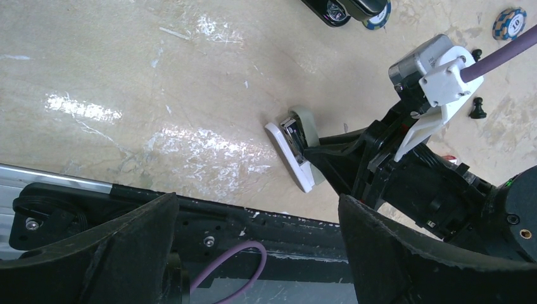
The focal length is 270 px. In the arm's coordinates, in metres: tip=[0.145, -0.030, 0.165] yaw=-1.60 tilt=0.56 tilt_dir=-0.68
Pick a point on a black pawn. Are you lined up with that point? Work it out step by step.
Black pawn: at (478, 114)
Where the gripper would land: (209, 119)
Error right in the picture ≈ 0.414 m
Error up in the picture ≈ -0.026 m
Picture right, in the arm's axes = (cos(yaw), sin(yaw)) = (cos(-1.60), sin(-1.60)) = (-0.029, -1.000)
Picture up, in the arm's axes = (-sin(yaw), cos(yaw)) = (1.000, -0.029)
Move = error right * picture right + error up * picture up = 0.414 * (-0.029, -1.000) + (-0.026) * (1.000, -0.029) = (-0.038, -0.413) m
Target = tip + move = (0.145, -0.030) + (-0.038, -0.413) = (0.107, -0.443) m
Length of the move = sqrt((-0.038)^2 + (-0.413)^2) = 0.415 m
Lined up (within 0.02 m)? 0.415 >= 0.02, so no
